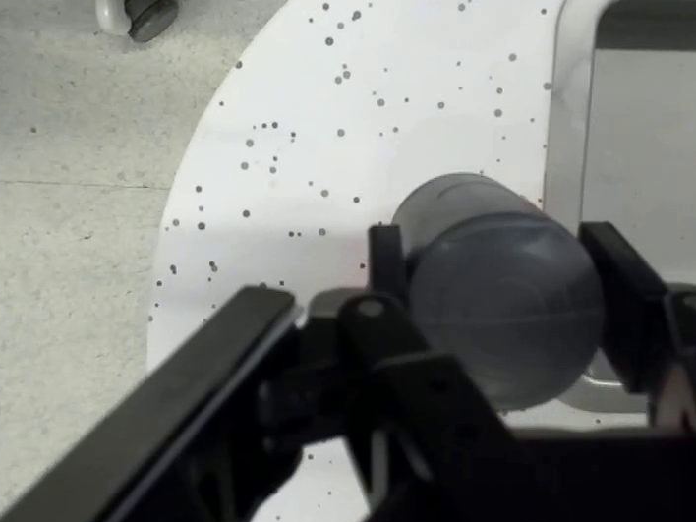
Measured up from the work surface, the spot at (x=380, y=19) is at 0.0 inches.
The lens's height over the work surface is 11.2 inches.
